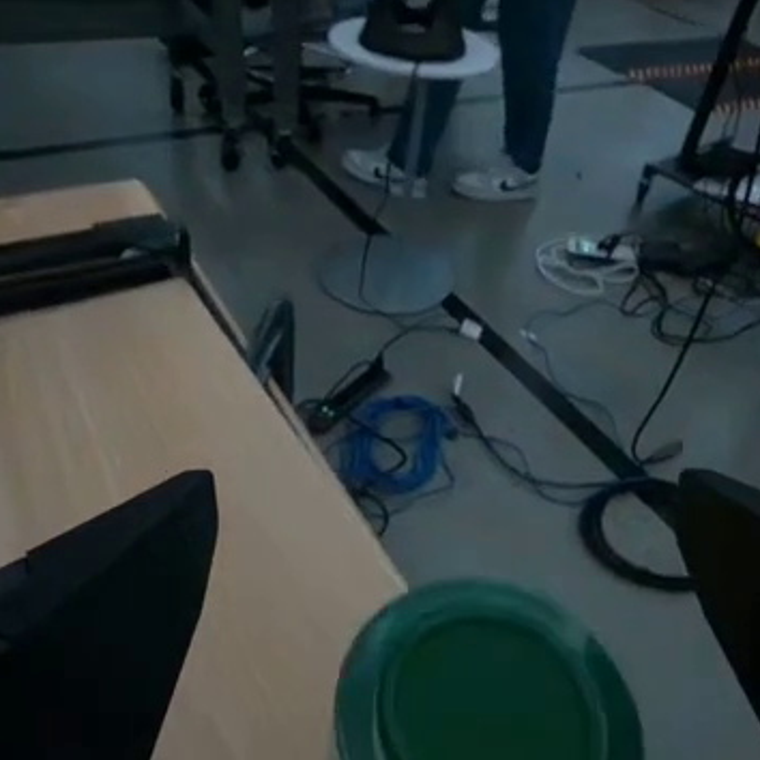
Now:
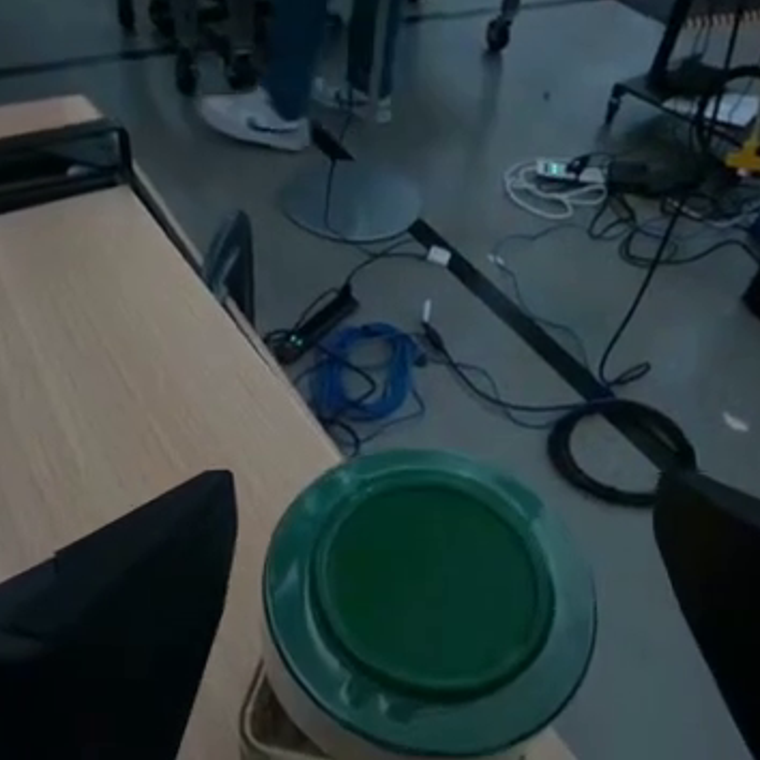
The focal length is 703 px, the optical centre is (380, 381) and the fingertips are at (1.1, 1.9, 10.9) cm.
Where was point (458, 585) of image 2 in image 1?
[511, 717]
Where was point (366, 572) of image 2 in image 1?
[425, 702]
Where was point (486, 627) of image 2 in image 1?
out of view
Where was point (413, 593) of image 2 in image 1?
[469, 725]
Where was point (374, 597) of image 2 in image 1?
[434, 728]
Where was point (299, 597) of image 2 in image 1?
[364, 725]
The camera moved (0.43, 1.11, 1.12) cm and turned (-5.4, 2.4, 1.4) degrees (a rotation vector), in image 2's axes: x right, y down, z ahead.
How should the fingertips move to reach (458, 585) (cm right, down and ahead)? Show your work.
In image 1: (511, 717)
Lens distortion: small
Corrected for the turn = (511, 717) rotated by (5.4, -2.4, -1.4) degrees = (483, 634)
Disparity in y = 634 - 585 = 49 px
Pixels from centre = 634 - 381 = 253 px
Depth = (focal length · move down - pixels from centre · move ahead) / disparity = (703 · 1.11 - 253 · 1.12) / 49 = (780.33 - 283.36) / 49 = 496.97 / 49 = 10.1 cm
Right of the camera = (x - centre x) · depth / focal length = (458 - 380) · 10.1 / 703 = 1.1 cm
Down from the camera = (y - centre y) · depth / focal length = (585 - 381) · 10.1 / 703 = 2.9 cm
From the fingertips = (right, down, depth) - fingertips = (1.1, 2.9, 10.1) - (1.1, 1.9, 10.9) = (0.0, 1.0, -0.8) cm
Between the fingers? yes
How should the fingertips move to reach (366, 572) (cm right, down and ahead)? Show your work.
In image 1: (425, 702)
Lens distortion: small
Corrected for the turn = (425, 702) rotated by (5.4, -2.4, -1.4) degrees = (401, 624)
Disparity in y = 624 - 572 = 52 px
Pixels from centre = 624 - 381 = 243 px
Depth = (focal length · move down - pixels from centre · move ahead) / disparity = (703 · 1.11 - 243 · 1.12) / 52 = (780.33 - 272.16) / 52 = 508.17 / 52 = 9.8 cm
Right of the camera = (x - centre x) · depth / focal length = (366 - 380) · 9.8 / 703 = -0.2 cm
Down from the camera = (y - centre y) · depth / focal length = (572 - 381) · 9.8 / 703 = 2.7 cm
From the fingertips = (right, down, depth) - fingertips = (-0.2, 2.7, 9.8) - (1.1, 1.9, 10.9) = (-1.3, 0.8, -1.1) cm
Between the fingers? yes
